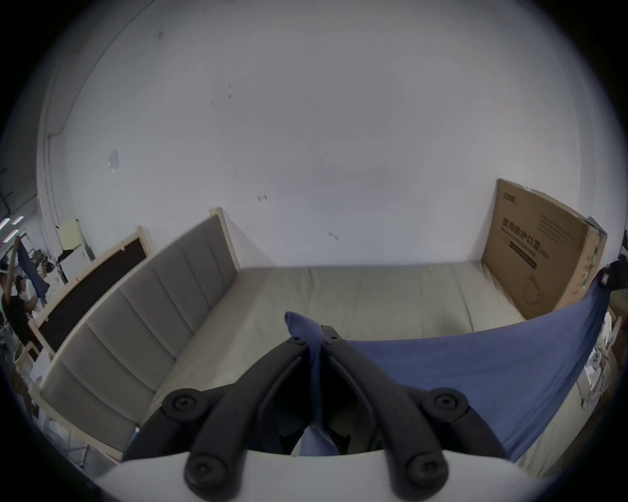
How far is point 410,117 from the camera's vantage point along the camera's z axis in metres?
0.597

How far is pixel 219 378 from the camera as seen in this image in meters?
0.468

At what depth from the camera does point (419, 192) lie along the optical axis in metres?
0.756

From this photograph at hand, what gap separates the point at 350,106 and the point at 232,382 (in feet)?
3.675

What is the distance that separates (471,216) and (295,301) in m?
0.999

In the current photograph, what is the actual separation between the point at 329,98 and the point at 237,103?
0.429 metres

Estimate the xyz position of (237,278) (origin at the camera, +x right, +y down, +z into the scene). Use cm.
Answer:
(-42.9, 14.9, 98.7)

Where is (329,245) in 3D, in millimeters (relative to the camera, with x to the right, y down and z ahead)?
(78, -32, 957)

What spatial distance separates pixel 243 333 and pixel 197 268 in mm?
354

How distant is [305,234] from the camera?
37.13 inches

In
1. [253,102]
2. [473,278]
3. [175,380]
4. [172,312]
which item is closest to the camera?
[175,380]

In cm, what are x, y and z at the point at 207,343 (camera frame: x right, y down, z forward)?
(-42.0, 36.1, 60.0)

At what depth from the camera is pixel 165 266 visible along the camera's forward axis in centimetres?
54.7

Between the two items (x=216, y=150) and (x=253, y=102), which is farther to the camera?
(x=216, y=150)

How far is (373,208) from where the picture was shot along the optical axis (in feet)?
2.729

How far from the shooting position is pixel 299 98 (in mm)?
625

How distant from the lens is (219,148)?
0.765m

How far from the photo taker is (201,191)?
0.886 m

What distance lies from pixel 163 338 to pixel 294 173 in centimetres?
87.7

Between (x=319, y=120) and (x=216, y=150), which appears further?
(x=216, y=150)

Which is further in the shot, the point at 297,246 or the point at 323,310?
the point at 297,246

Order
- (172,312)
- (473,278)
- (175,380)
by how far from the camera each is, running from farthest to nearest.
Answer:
(473,278) → (172,312) → (175,380)

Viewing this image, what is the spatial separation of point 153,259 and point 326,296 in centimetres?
71.1
